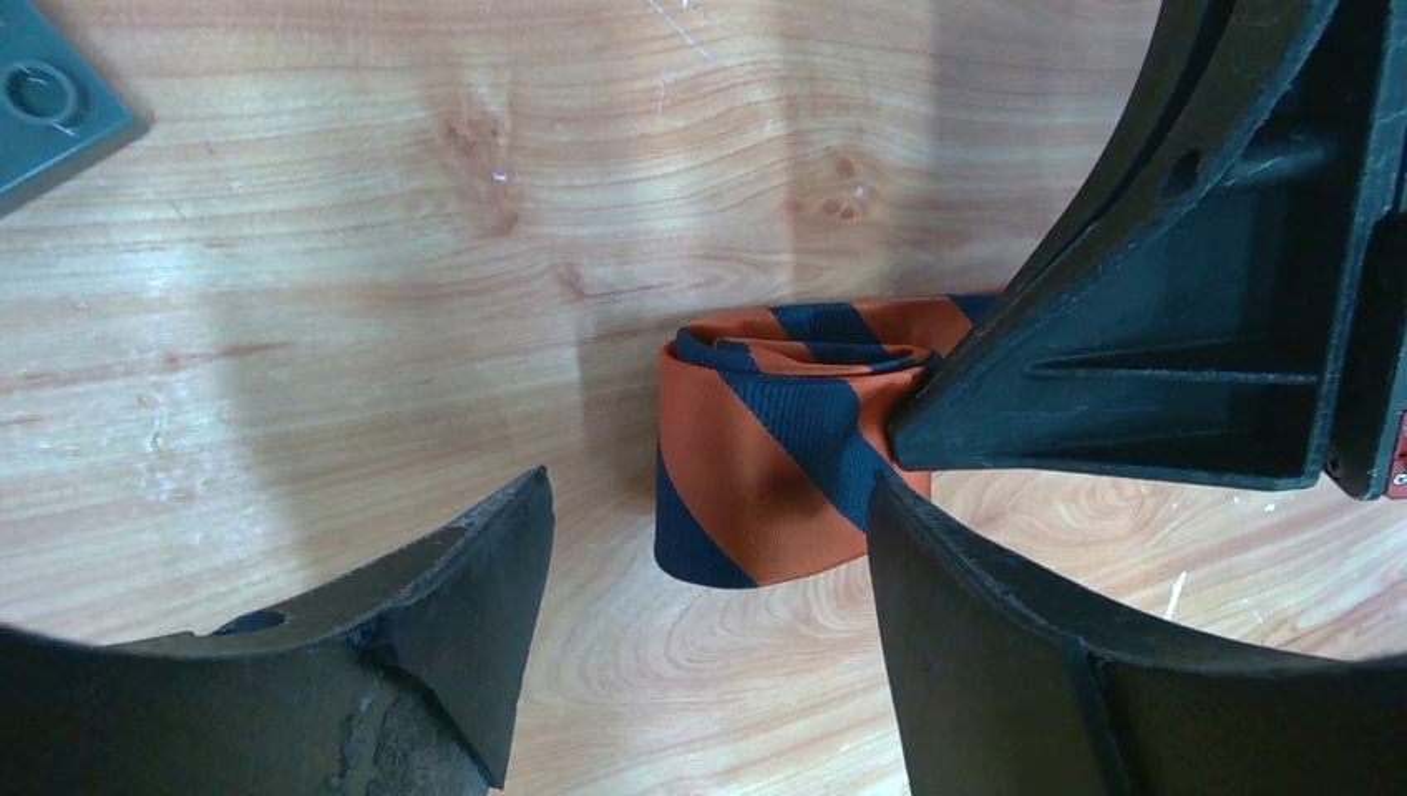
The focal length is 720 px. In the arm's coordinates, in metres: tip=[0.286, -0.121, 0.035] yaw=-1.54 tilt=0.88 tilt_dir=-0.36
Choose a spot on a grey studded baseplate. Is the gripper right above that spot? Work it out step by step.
Grey studded baseplate: pixel (65, 120)
Where the gripper would land: (708, 487)
Error right in the picture ≈ -0.105 m
Error up in the picture ≈ 0.064 m
Picture right, in the arm's axes = (cos(yaw), sin(yaw)) = (cos(-1.54), sin(-1.54)) = (0.031, -1.000)
Picture up, in the arm's axes = (-sin(yaw), cos(yaw)) = (1.000, 0.031)
Move = error right * picture right + error up * picture up = -0.105 * (0.031, -1.000) + 0.064 * (1.000, 0.031) = (0.061, 0.107) m
Goal = tip + move = (0.286, -0.121) + (0.061, 0.107) = (0.347, -0.014) m
Distance to move = sqrt(0.061^2 + 0.107^2) = 0.123 m
Lined up (within 0.02 m)? 0.123 >= 0.02, so no
